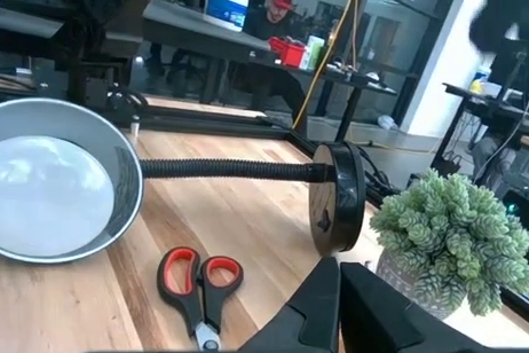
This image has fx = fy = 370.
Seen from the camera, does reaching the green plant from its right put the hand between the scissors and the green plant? No
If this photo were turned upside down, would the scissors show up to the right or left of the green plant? Right
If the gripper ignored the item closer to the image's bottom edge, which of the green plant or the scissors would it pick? The green plant
